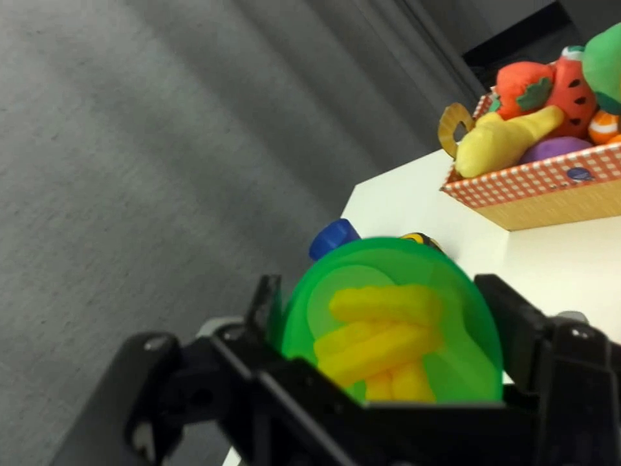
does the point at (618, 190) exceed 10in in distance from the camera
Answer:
yes
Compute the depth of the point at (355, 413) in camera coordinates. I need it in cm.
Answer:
8.5cm
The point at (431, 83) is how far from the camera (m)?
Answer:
1.844m
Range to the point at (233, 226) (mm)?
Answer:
1201mm
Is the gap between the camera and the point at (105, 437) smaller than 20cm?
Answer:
yes
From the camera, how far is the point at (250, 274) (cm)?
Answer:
120.3cm
